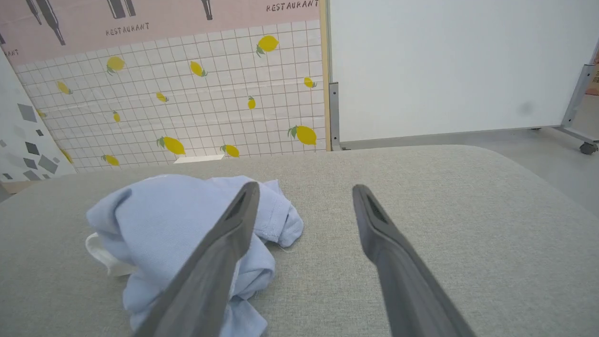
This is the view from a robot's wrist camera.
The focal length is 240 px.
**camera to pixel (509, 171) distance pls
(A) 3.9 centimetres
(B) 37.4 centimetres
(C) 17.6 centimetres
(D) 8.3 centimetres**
(B) 37.4 centimetres

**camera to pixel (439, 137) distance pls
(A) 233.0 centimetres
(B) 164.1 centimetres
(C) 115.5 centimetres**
(C) 115.5 centimetres

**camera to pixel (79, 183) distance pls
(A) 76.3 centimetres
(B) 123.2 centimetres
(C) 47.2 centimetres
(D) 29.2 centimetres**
(C) 47.2 centimetres

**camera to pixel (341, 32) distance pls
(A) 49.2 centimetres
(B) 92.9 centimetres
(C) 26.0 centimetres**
(B) 92.9 centimetres

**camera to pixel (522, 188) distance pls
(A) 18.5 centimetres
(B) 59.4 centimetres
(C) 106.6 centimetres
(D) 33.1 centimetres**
(D) 33.1 centimetres

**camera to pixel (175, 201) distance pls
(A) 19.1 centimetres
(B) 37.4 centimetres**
(A) 19.1 centimetres

